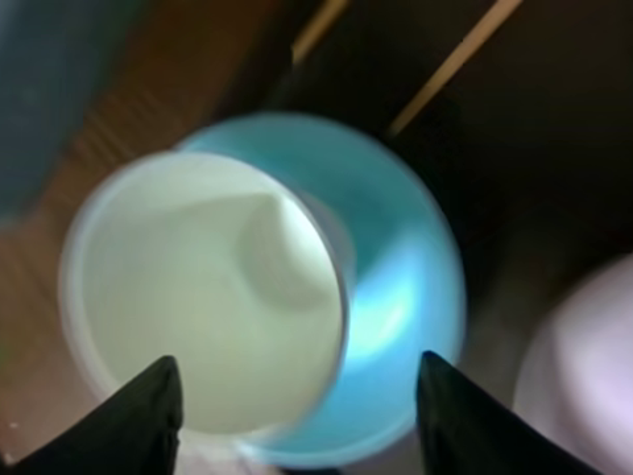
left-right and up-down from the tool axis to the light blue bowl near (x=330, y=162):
0.5 in to the right, 1.4 in up.
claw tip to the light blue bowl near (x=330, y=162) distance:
2.9 in.
